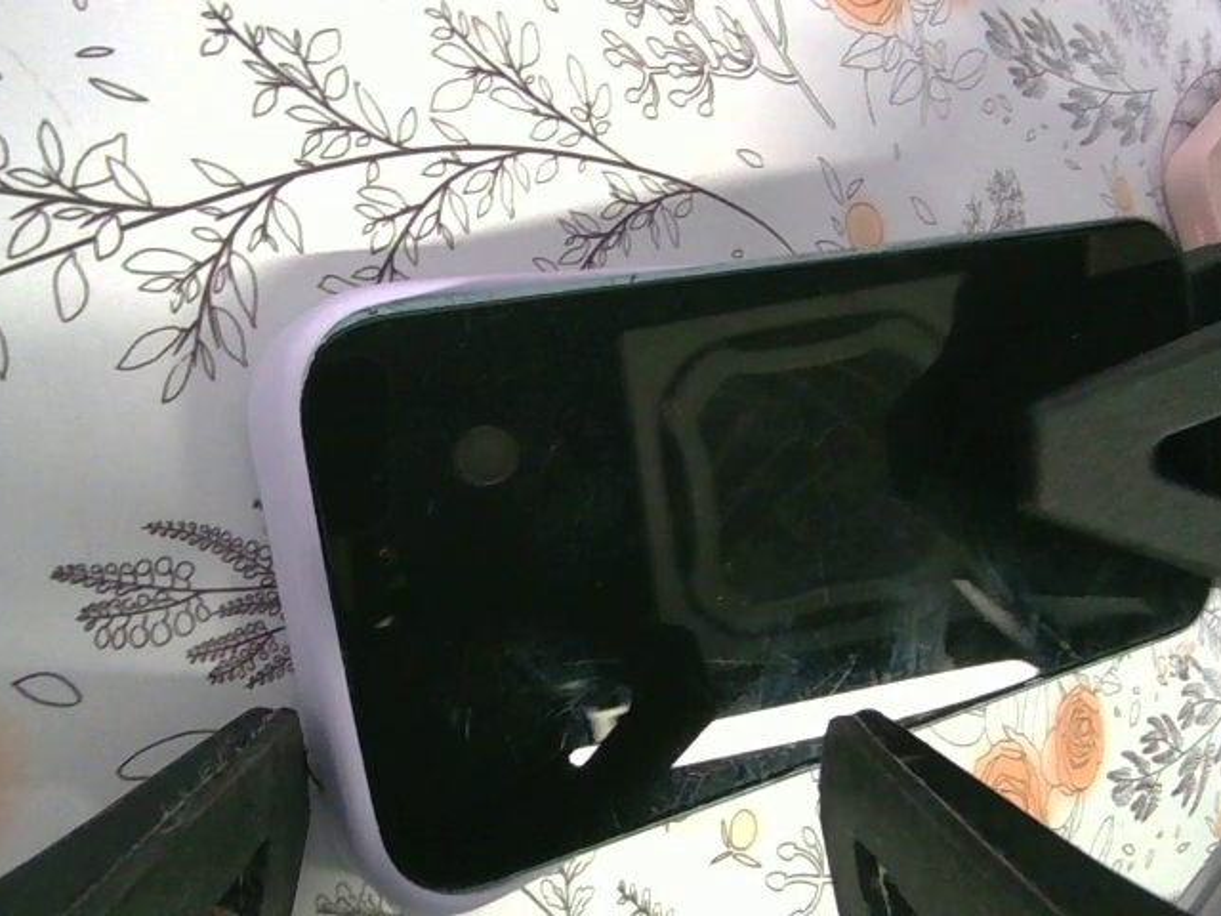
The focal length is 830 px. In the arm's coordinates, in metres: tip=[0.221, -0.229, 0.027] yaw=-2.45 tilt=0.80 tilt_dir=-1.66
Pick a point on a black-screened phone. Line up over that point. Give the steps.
Black-screened phone: at (733, 516)
Where the gripper would land: (552, 749)
Gap right in the picture: about 0.022 m
Gap up in the picture: about 0.027 m
Picture right, in the arm's axes = (cos(yaw), sin(yaw)) = (cos(-2.45), sin(-2.45)) = (-0.770, -0.638)
Picture up, in the arm's axes = (-sin(yaw), cos(yaw)) = (0.638, -0.770)
Move = gap right * picture right + gap up * picture up = 0.022 * (-0.770, -0.638) + 0.027 * (0.638, -0.770) = (0.000, -0.035) m
Target = tip + move = (0.221, -0.229) + (0.000, -0.035) = (0.221, -0.264) m
Length of the move = sqrt(0.000^2 + (-0.035)^2) = 0.035 m
Lined up before the move (within 0.02 m)? 0.035 >= 0.02, so no
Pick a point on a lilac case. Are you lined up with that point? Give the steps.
Lilac case: at (287, 573)
Where the gripper would land: (552, 749)
Gap right in the picture: about -0.028 m
Gap up in the picture: about 0.021 m
Picture right, in the arm's axes = (cos(yaw), sin(yaw)) = (cos(-2.45), sin(-2.45)) = (-0.770, -0.638)
Picture up, in the arm's axes = (-sin(yaw), cos(yaw)) = (0.638, -0.770)
Move = gap right * picture right + gap up * picture up = -0.028 * (-0.770, -0.638) + 0.021 * (0.638, -0.770) = (0.035, 0.002) m
Target = tip + move = (0.221, -0.229) + (0.035, 0.002) = (0.256, -0.227) m
Length of the move = sqrt(0.035^2 + 0.002^2) = 0.035 m
Lined up (within 0.02 m)? 0.035 >= 0.02, so no
